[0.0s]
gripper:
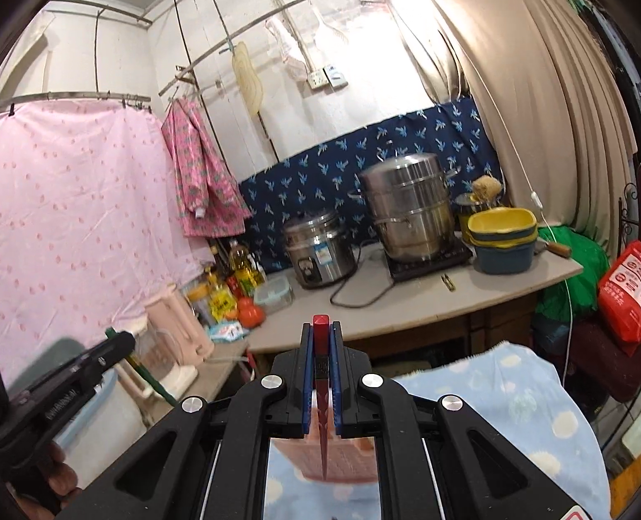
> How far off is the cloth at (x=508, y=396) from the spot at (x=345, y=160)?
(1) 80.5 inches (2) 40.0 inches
(2) 40.0 inches
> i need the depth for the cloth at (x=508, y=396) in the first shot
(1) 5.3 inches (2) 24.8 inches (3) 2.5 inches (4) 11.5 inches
(4) 11.5 inches
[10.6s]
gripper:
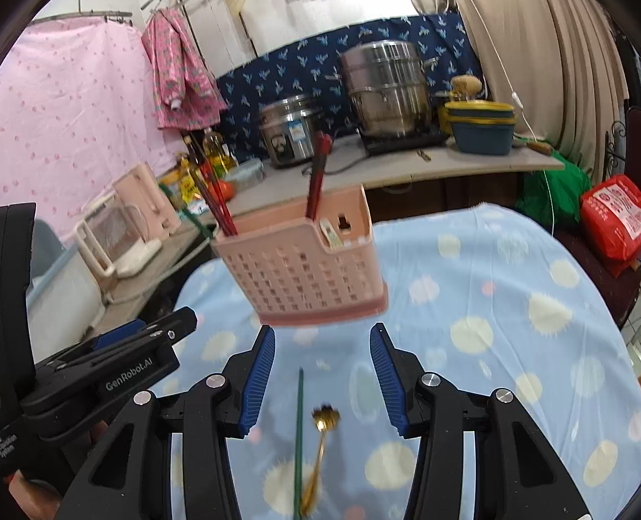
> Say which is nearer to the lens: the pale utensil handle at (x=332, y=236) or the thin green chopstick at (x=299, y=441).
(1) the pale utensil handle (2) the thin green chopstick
(2) the thin green chopstick
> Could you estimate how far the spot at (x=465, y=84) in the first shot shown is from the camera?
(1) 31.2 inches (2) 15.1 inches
(1) 31.2 inches
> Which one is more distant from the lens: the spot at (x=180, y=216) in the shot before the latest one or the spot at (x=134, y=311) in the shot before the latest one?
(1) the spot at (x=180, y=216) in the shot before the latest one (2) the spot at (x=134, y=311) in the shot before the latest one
(1) the spot at (x=180, y=216) in the shot before the latest one
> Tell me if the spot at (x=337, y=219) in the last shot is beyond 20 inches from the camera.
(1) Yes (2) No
(2) No
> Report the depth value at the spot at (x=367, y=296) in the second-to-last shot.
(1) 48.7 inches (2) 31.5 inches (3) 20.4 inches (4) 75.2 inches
(2) 31.5 inches
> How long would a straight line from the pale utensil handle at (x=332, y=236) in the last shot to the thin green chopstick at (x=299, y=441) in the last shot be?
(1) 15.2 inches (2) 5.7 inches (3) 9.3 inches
(3) 9.3 inches
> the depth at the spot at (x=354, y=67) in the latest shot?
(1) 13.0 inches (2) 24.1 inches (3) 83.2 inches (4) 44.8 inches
(2) 24.1 inches
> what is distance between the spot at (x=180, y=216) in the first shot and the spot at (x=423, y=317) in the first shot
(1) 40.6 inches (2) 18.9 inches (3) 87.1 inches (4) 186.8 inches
(1) 40.6 inches
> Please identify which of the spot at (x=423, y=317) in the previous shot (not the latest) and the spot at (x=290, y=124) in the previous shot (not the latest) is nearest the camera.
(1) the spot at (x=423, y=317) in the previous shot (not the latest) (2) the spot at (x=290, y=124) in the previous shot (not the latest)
(1) the spot at (x=423, y=317) in the previous shot (not the latest)
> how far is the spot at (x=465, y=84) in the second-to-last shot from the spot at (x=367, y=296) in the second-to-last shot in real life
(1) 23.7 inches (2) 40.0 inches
(2) 40.0 inches
